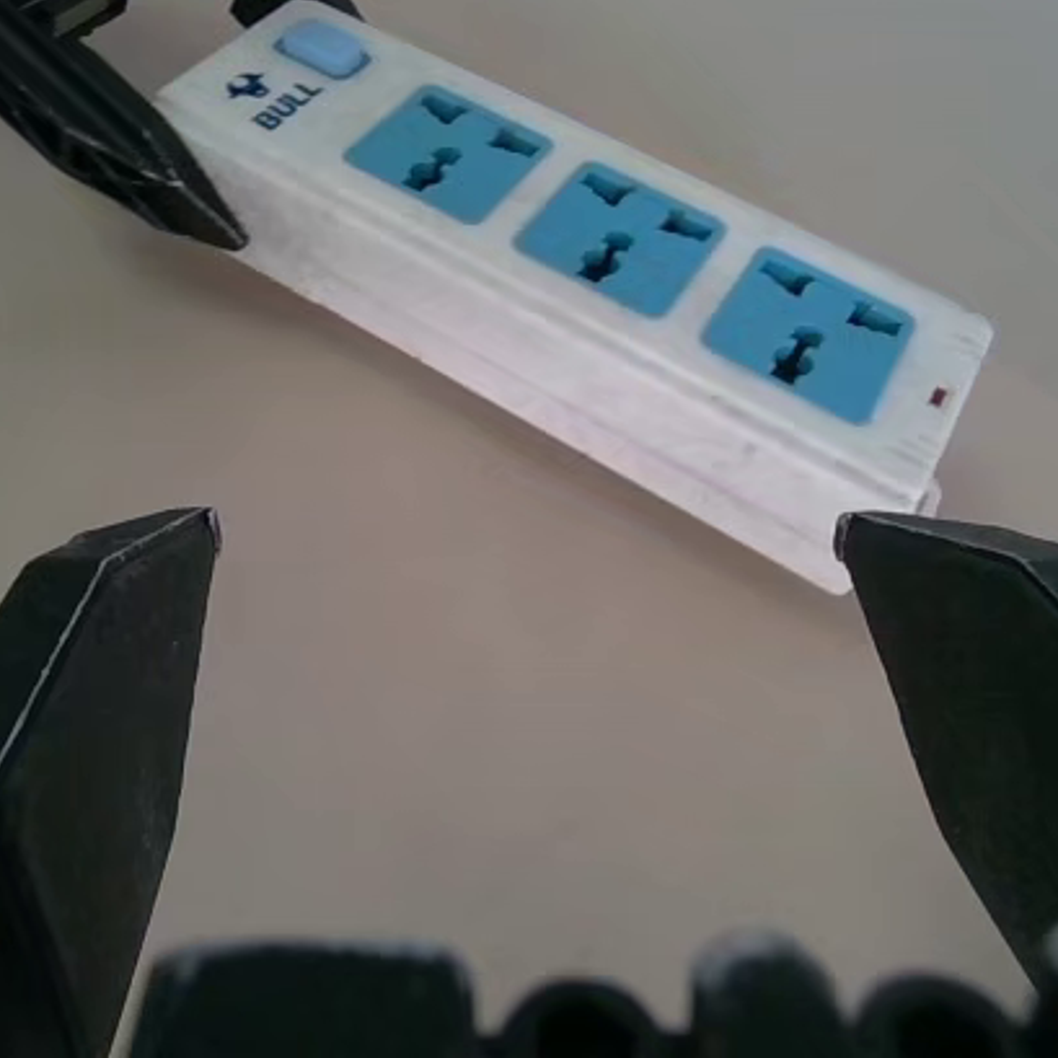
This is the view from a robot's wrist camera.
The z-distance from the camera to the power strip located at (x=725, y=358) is 21.5 cm.
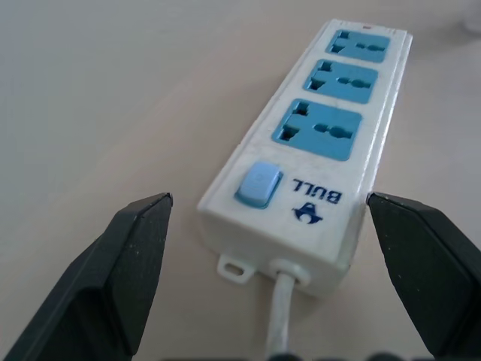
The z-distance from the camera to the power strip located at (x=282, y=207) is 10.6 cm.
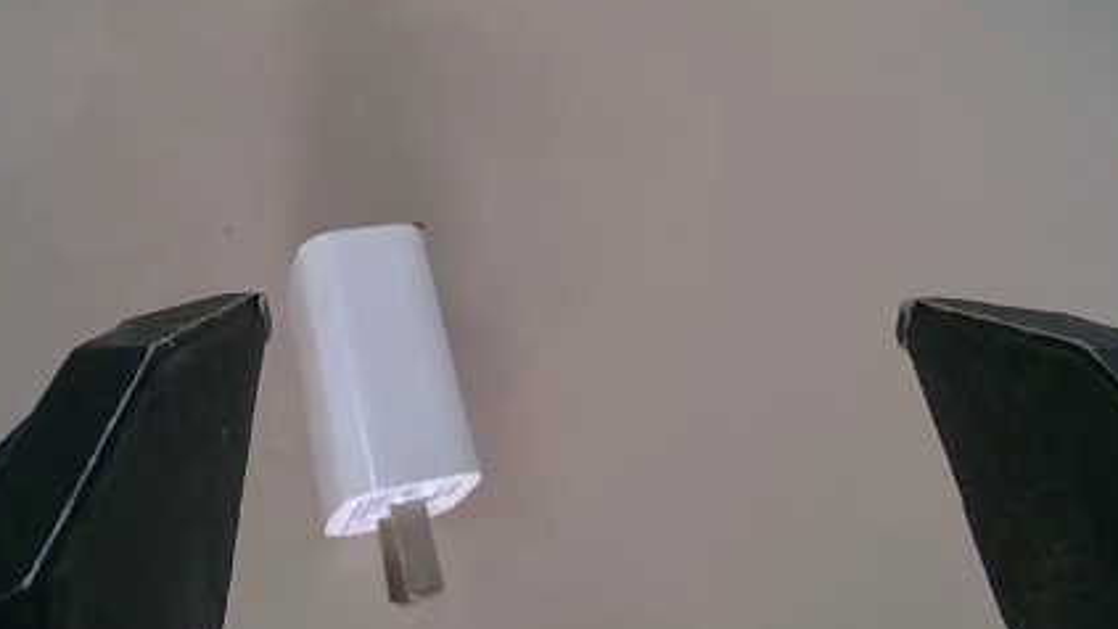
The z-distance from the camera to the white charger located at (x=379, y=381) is 19.0 cm.
